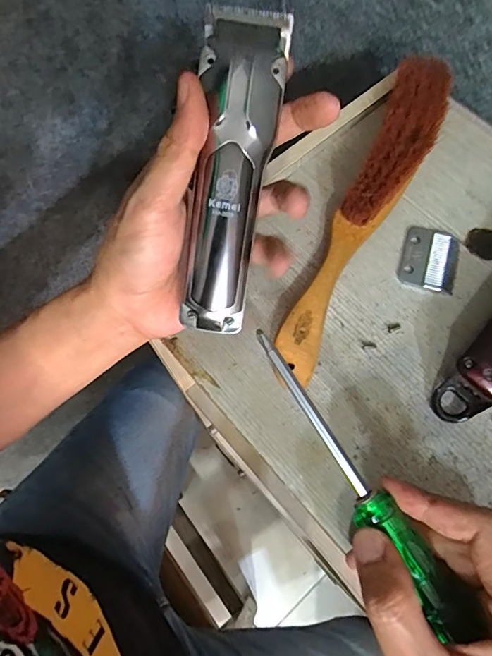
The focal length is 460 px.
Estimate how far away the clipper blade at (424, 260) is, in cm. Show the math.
Opposite edges: (436, 229), (422, 289)
Physical size: about 4.3 cm
Apparent size = sqrt((436 - 422)^2 + (289 - 229)^2) = 62 px
Distance = focal length * physical size / apparent size = 460 * 4.3 / 62 = 31.9 cm
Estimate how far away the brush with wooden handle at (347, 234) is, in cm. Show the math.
Opposite edges: (437, 60), (295, 374)
Physical size: about 23.8 cm
Apparent size = sqrt((437 - 295)^2 + (374 - 60)^2) = 345 px
Distance = focal length * physical size / apparent size = 460 * 23.8 / 345 = 31.7 cm
